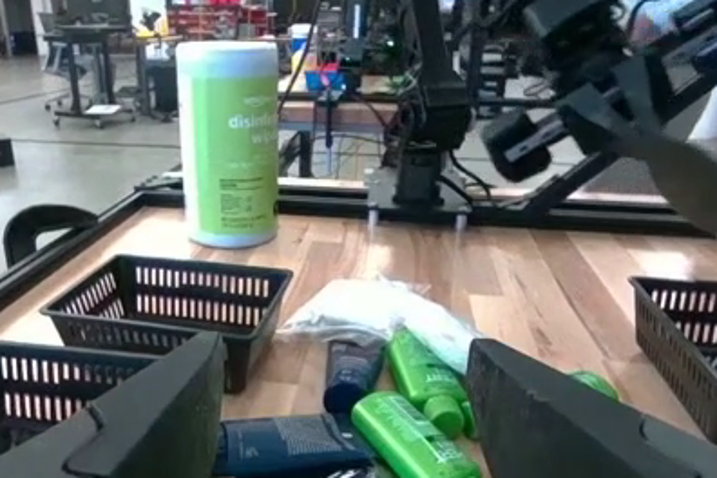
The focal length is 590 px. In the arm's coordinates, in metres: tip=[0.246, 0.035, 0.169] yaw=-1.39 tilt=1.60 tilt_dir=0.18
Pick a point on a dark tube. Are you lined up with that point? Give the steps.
Dark tube: pixel (290, 444)
Going straight down, the gripper lands: below the picture
Error right in the picture ~ -0.012 m
Error up in the picture ~ 0.179 m
Picture right, in the arm's axes = (cos(yaw), sin(yaw)) = (cos(-1.39), sin(-1.39)) = (0.180, -0.984)
Picture up, in the arm's axes = (-sin(yaw), cos(yaw)) = (0.984, 0.180)
Move = error right * picture right + error up * picture up = -0.012 * (0.180, -0.984) + 0.179 * (0.984, 0.180) = (0.174, 0.044) m
Target = tip + move = (0.246, 0.035) + (0.174, 0.044) = (0.420, 0.079) m
Distance to move = sqrt(0.174**2 + 0.044**2) = 0.179 m
Lined up (within 0.02 m)? 0.179 >= 0.02, so no
